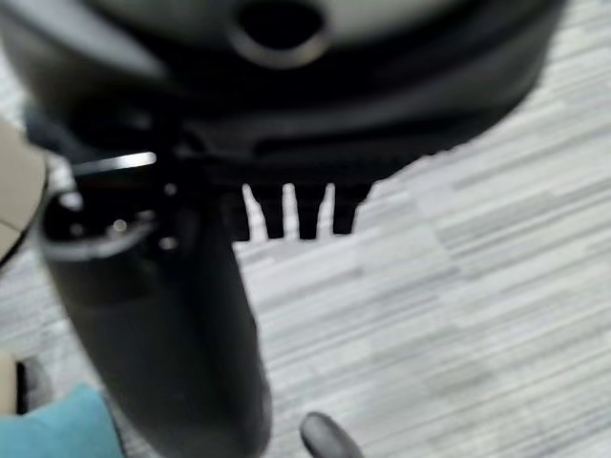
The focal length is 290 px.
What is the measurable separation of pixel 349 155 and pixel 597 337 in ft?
2.507

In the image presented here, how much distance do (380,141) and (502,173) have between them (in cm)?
81.7

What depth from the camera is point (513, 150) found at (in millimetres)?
733

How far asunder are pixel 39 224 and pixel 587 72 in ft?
3.949

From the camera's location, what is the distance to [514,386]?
539 mm

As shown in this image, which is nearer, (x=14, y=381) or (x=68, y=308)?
(x=68, y=308)

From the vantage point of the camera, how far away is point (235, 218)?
0.121 metres

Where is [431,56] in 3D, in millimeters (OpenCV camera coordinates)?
(19, -28, 45)

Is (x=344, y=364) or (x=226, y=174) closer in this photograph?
(x=226, y=174)

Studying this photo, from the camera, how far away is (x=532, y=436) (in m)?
0.509

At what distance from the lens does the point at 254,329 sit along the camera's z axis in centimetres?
10.1

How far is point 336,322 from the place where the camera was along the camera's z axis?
623 millimetres

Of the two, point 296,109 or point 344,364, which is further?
point 344,364

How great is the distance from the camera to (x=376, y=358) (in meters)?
0.585

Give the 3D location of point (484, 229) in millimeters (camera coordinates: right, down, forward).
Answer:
(411, -21, 663)

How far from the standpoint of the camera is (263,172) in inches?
2.83

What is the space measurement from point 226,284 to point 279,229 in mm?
60
